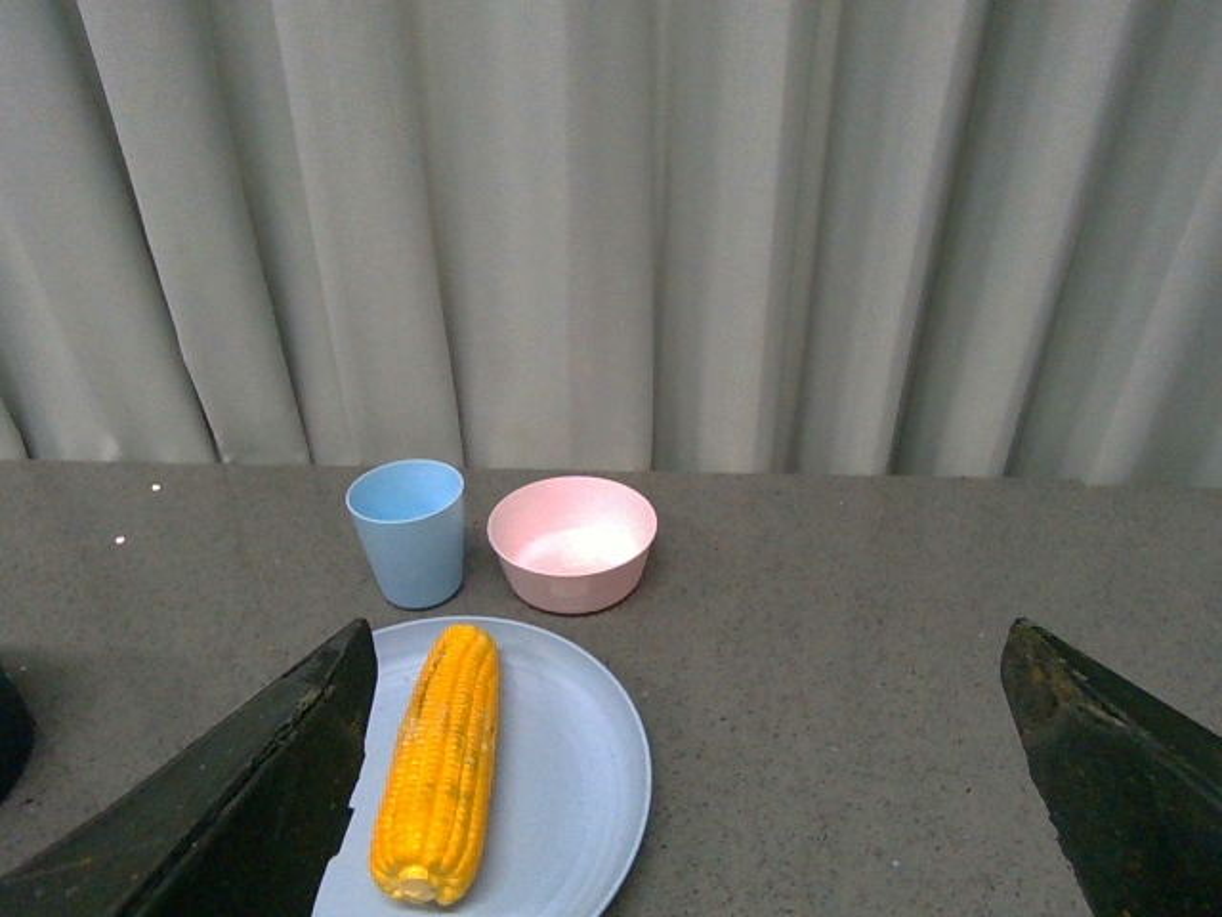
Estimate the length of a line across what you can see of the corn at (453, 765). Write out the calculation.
Physical span ≈ 4.8 cm
Edge pixels: (393, 754), (490, 773)
Span in the image = √((490 − 393)² + (773 − 754)²) = 99 px
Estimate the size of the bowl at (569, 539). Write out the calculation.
Physical span ≈ 11.2 cm
Edge pixels: (491, 545), (650, 545)
Span in the image = 650 − 491 = 159 px
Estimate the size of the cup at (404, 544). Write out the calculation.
Physical span ≈ 10.2 cm
Edge pixels: (404, 461), (404, 608)
Span in the image = 608 − 461 = 147 px
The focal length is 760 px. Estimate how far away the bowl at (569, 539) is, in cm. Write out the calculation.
Distance from the camera = focal length × physical span / span in the image = 760 × 11.2 / 159 = 53.5 cm
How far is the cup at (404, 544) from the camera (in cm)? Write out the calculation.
Distance from the camera = focal length × physical span / span in the image = 760 × 10.2 / 147 = 52.7 cm
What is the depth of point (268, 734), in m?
0.074
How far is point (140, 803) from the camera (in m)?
0.065
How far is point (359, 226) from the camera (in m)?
0.573
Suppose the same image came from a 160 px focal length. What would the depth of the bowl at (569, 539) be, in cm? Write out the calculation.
Distance from the camera = focal length × physical span / span in the image = 160 × 11.2 / 159 = 11.3 cm
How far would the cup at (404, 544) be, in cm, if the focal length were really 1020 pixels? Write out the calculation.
Distance from the camera = focal length × physical span / span in the image = 1020 × 10.2 / 147 = 70.8 cm
